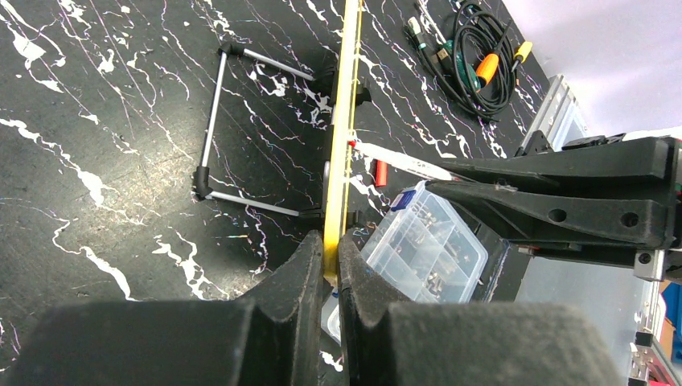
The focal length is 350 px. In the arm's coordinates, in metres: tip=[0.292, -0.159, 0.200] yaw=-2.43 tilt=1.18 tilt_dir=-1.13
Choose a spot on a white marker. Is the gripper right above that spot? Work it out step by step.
White marker: at (399, 160)
Spot straight below the gripper: (216, 255)
Error right in the picture ≈ 0.073 m
Error up in the picture ≈ 0.057 m
Picture right, in the arm's axes = (cos(yaw), sin(yaw)) = (cos(-2.43), sin(-2.43)) = (-0.757, -0.653)
Picture up, in the arm's axes = (-sin(yaw), cos(yaw)) = (0.653, -0.757)
Move = error right · picture right + error up · picture up = 0.073 · (-0.757, -0.653) + 0.057 · (0.653, -0.757) = (-0.018, -0.091) m
Goal = tip + move = (0.292, -0.159) + (-0.018, -0.091) = (0.274, -0.250) m
Length of the move = √((-0.018)² + (-0.091)²) = 0.093 m
Lined up (within 0.02 m)? 0.093 ≥ 0.02, so no
